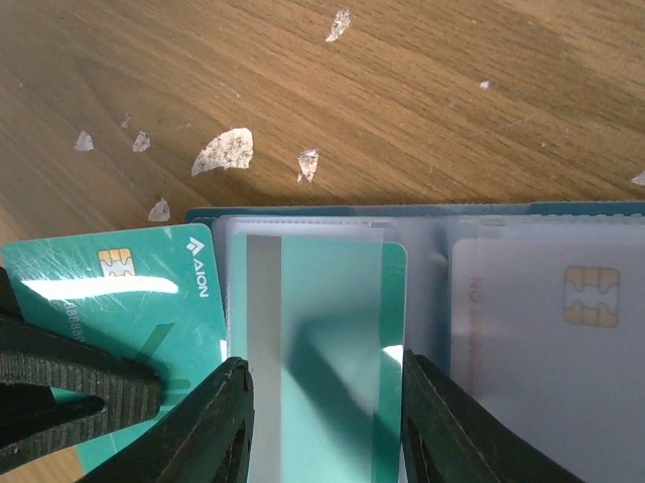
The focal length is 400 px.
Q: For the teal chip card located at (121, 292) and the striped teal card located at (323, 303), which is farther from the gripper's fingertips?
1. the striped teal card 2. the teal chip card
A: 2. the teal chip card
Q: Which way must the teal chip card located at (121, 292) move to reach the white chip card located at (544, 341), left or right?
1. right 2. left
A: 1. right
